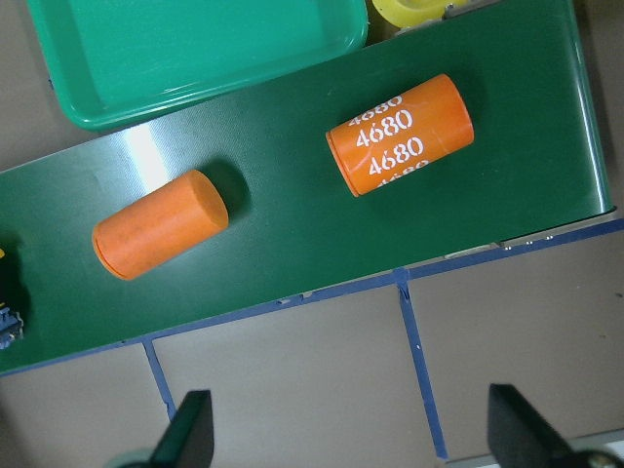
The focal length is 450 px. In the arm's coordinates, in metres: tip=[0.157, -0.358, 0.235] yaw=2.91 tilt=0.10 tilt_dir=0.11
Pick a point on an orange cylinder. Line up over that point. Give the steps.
Orange cylinder: at (423, 124)
Spot straight below the gripper: (352, 280)
Offset right in the picture ≈ 0.041 m
Offset up in the picture ≈ 0.103 m
Picture right, in the arm's axes = (cos(yaw), sin(yaw)) = (cos(2.91), sin(2.91)) = (-0.973, 0.230)
Picture up, in the arm's axes = (-sin(yaw), cos(yaw)) = (-0.230, -0.973)
Move = offset right × picture right + offset up × picture up = 0.041 × (-0.973, 0.230) + 0.103 × (-0.230, -0.973) = (-0.064, -0.091) m
New position = tip + move = (0.157, -0.358) + (-0.064, -0.091) = (0.093, -0.449) m
Length of the move = √((-0.064)² + (-0.091)²) = 0.111 m
Lined up before the move (within 0.02 m)? 0.111 ≥ 0.02, so no
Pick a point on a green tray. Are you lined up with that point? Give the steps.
Green tray: at (129, 62)
Spot straight below the gripper: (352, 280)
Offset right in the picture ≈ -0.183 m
Offset up in the picture ≈ 0.172 m
Picture right, in the arm's axes = (cos(yaw), sin(yaw)) = (cos(2.91), sin(2.91)) = (-0.973, 0.230)
Picture up, in the arm's axes = (-sin(yaw), cos(yaw)) = (-0.230, -0.973)
Move = offset right × picture right + offset up × picture up = -0.183 × (-0.973, 0.230) + 0.172 × (-0.230, -0.973) = (0.138, -0.209) m
New position = tip + move = (0.157, -0.358) + (0.138, -0.209) = (0.295, -0.567) m
Length of the move = √(0.138² + (-0.209)²) = 0.250 m
Lined up (within 0.02 m)? 0.250 ≥ 0.02, so no
